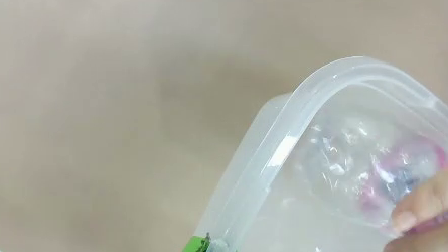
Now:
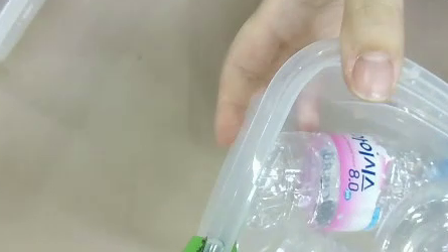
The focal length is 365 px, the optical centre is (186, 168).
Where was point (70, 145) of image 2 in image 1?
[76, 21]
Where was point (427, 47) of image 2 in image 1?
out of view
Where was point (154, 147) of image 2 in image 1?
[163, 18]
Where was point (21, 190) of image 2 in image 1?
[22, 75]
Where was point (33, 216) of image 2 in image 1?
[35, 104]
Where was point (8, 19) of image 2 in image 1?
out of view
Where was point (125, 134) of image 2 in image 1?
[133, 6]
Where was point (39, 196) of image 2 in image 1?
[42, 80]
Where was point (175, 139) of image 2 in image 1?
[184, 10]
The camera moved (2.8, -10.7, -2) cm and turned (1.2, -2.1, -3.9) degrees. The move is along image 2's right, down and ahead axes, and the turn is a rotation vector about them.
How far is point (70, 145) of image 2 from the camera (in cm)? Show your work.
Same point in image 1: (76, 21)
Lens distortion: too large to triangulate
Estimated depth ~ 31.9 cm
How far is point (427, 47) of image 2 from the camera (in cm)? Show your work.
Same point in image 1: out of view, so can't triangulate
Estimated depth ~ 31.7 cm
